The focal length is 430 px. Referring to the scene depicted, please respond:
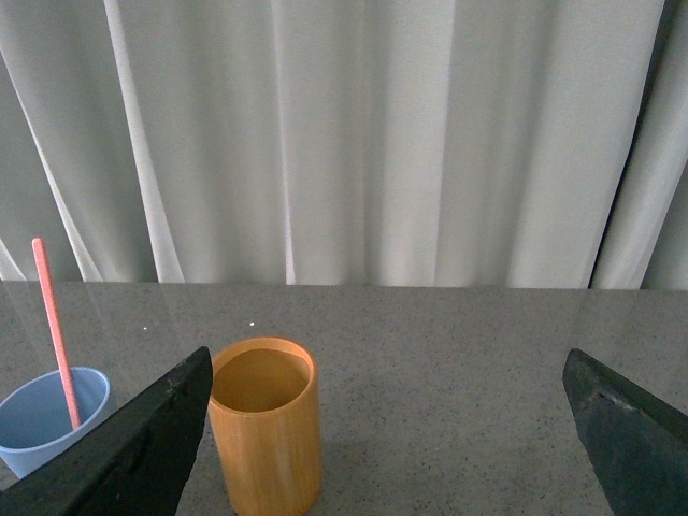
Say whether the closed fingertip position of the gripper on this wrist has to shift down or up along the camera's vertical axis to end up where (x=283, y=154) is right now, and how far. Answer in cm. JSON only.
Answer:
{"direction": "up", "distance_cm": 16.2}

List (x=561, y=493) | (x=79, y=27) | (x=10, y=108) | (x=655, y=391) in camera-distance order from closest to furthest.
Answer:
(x=561, y=493) < (x=655, y=391) < (x=79, y=27) < (x=10, y=108)

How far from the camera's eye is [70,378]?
34.2 cm

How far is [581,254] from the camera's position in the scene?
0.608 metres

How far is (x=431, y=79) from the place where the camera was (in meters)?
0.497

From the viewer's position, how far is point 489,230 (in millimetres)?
614

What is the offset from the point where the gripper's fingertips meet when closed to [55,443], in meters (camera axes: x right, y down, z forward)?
(-0.205, 0.100, 0.188)

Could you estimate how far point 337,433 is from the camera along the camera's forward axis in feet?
1.367

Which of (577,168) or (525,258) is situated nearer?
(577,168)

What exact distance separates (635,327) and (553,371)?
161mm

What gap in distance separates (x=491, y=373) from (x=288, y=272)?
32.3 cm

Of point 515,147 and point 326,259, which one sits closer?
point 515,147

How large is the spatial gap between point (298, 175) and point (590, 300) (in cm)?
44.6

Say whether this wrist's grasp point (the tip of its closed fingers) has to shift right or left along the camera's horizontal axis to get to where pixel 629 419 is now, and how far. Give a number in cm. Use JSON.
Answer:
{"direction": "right", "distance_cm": 4.5}

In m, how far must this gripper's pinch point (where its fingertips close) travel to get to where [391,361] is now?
0.415

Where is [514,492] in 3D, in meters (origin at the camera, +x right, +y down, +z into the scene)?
(0.145, 0.196, 0.362)

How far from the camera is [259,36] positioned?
1.670 ft

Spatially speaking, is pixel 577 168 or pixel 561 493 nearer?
pixel 561 493

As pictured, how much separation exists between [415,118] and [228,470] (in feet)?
1.410

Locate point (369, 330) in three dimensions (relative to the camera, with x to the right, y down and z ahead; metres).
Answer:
(0.032, 0.087, 0.556)

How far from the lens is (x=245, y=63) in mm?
530

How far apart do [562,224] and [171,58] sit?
54.7cm

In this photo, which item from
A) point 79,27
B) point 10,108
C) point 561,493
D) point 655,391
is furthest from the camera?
point 10,108

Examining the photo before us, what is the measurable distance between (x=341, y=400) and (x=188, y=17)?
1.529 ft

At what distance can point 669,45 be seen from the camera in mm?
493

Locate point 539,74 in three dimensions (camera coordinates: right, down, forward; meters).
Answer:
(0.230, -0.224, 0.502)

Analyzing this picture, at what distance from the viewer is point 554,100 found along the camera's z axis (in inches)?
20.19
